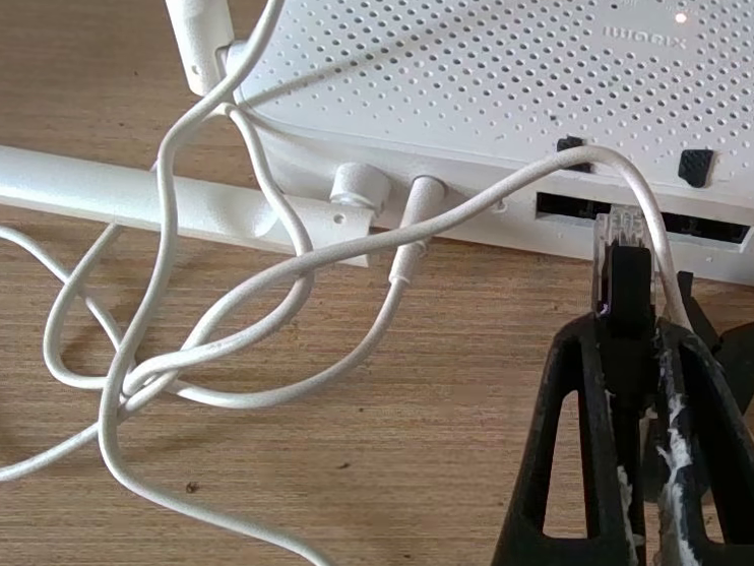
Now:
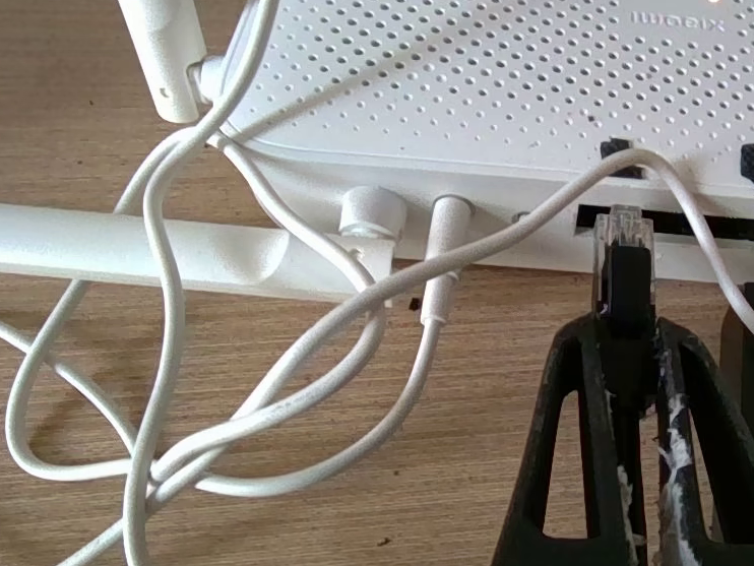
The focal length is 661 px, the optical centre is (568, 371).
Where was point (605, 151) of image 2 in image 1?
[560, 147]
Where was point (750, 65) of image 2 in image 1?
[703, 80]
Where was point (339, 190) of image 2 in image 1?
[333, 164]
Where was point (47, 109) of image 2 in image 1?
[98, 76]
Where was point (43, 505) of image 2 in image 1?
[65, 409]
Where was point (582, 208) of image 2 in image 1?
[540, 195]
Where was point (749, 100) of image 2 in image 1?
[696, 111]
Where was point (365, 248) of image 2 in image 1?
[347, 215]
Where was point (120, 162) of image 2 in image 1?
[155, 126]
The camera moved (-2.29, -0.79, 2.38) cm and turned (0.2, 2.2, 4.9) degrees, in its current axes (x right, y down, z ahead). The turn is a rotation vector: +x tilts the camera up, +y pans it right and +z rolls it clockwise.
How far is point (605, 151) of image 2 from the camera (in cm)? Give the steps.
Same point in image 1: (560, 147)
Lens distortion: small
Corrected for the turn = (560, 147) rotated by (-0.2, -2.2, -4.9) degrees = (516, 152)
Parallax in x = 516 - 605 = -89 px
Pixels from centre = 516 - 568 = -52 px
Depth = (focal length * move right - pixels from centre * move ahead) / parallax = (661 * (-2.29) - (-52) * 2.38) / (-89) = (-1513.69 - (-123.76)) / (-89) = -1389.93 / (-89) = 15.6 cm
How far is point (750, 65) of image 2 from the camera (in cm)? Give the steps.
Same point in image 1: (703, 80)
Lens distortion: small
Corrected for the turn = (703, 80) rotated by (-0.2, -2.2, -4.9) degrees = (652, 75)
Parallax in x = 652 - 750 = -98 px
Pixels from centre = 652 - 568 = 84 px
Depth = (focal length * move right - pixels from centre * move ahead) / parallax = (661 * (-2.29) - 84 * 2.38) / (-98) = (-1513.69 - 199.92) / (-98) = -1713.61 / (-98) = 17.5 cm
